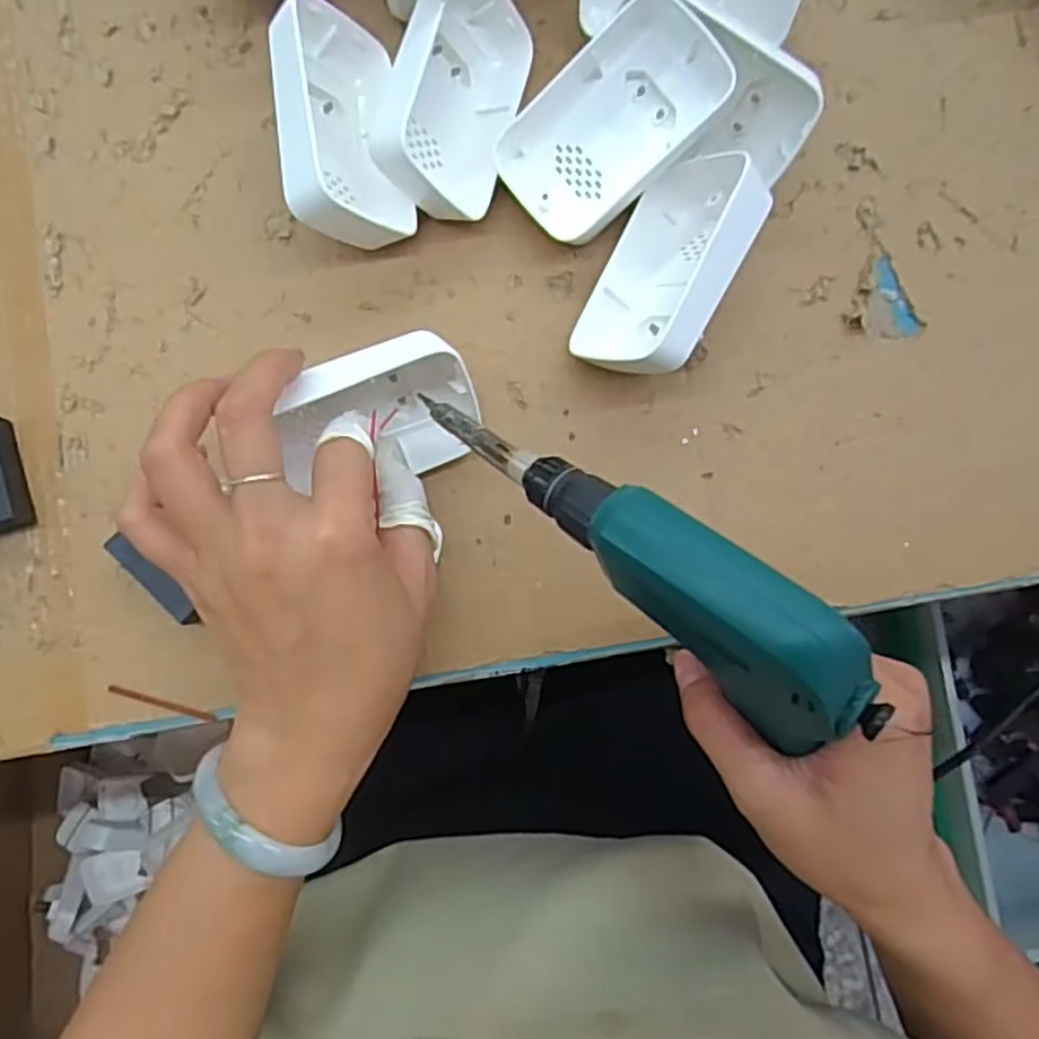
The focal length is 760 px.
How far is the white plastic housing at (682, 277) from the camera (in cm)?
32.2
